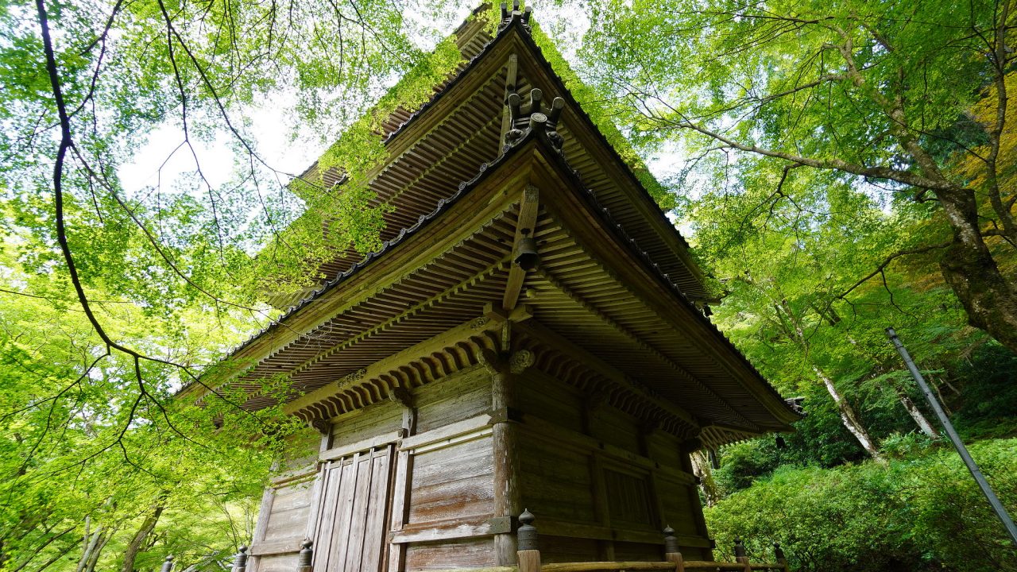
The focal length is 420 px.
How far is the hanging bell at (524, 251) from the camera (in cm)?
346.1
